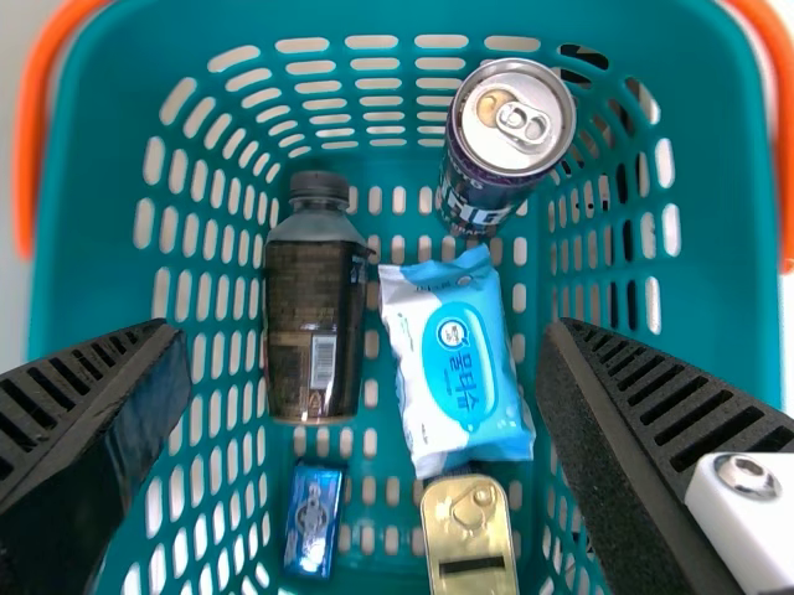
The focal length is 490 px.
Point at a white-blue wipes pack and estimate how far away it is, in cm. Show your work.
Location: (460, 366)
Edge pixels: (433, 260), (472, 459)
Size in the image = √((472 − 433)² + (459 − 260)²) = 203 px
Physical size ≈ 14.0 cm
Depth = focal length × physical size / size in the image = 490 × 14.0 / 203 = 33.8 cm
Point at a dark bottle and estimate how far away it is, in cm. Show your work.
Location: (310, 310)
Edge pixels: (301, 423), (326, 171)
Size in the image = √((326 − 301)² + (423 − 171)²) = 253 px
Physical size ≈ 16.3 cm
Depth = focal length × physical size / size in the image = 490 × 16.3 / 253 = 31.6 cm
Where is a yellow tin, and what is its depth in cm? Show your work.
Location: (470, 532)
Edge pixels: (425, 542), (510, 532)
Size in the image = √((510 − 425)² + (542 − 532)²) = 86 px
Physical size ≈ 5.5 cm
Depth = focal length × physical size / size in the image = 490 × 5.5 / 86 = 31.3 cm
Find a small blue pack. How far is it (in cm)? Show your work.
Location: (313, 520)
Edge pixels: (286, 518), (337, 524)
Size in the image = √((337 − 286)² + (524 − 518)²) = 51 px
Physical size ≈ 3.6 cm
Depth = focal length × physical size / size in the image = 490 × 3.6 / 51 = 34.6 cm
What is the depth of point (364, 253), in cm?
32.3
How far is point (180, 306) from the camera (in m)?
0.246
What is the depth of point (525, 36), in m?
0.224
